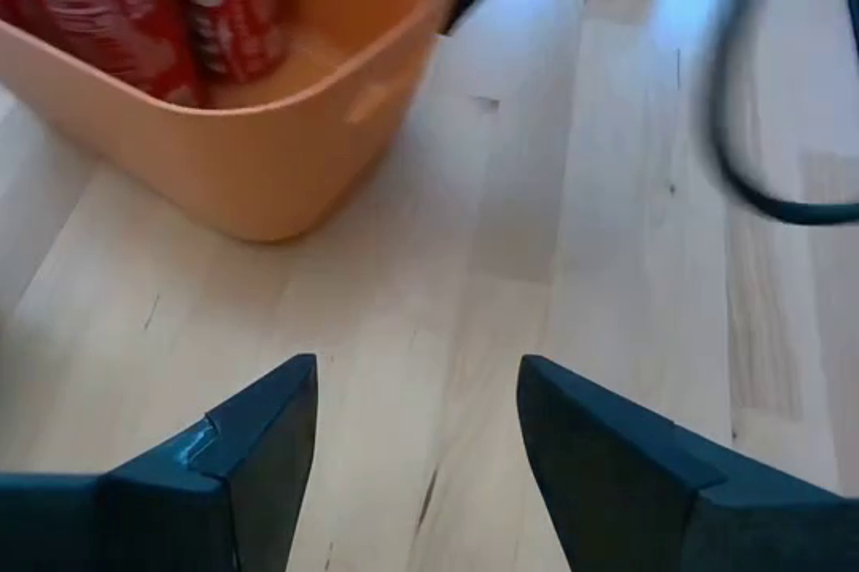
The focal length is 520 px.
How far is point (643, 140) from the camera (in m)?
0.325
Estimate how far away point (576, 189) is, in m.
0.309
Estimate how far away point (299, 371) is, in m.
0.096
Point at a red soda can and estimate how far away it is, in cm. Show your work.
Pixel: (239, 32)
Edge pixels: (196, 41), (285, 41)
Size in the image = 285 - 196 = 89 px
Actual size ≈ 5.8 cm
Distance from the camera = focal length · actual size / size in the image = 520 · 5.8 / 89 = 33.9 cm
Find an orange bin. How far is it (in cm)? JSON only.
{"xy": [256, 161], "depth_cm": 21.5}
